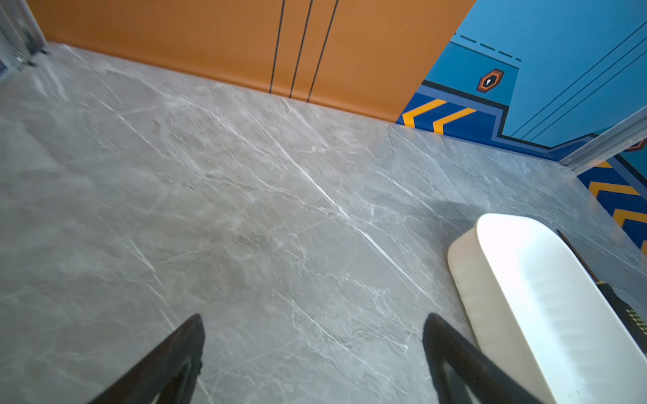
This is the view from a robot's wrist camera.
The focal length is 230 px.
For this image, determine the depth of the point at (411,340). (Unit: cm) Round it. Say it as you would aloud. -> Twenty-four centimetres
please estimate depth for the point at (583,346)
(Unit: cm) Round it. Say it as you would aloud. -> Twenty-eight centimetres
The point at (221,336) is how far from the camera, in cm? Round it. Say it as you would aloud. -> Twenty centimetres
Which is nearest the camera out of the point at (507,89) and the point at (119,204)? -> The point at (119,204)
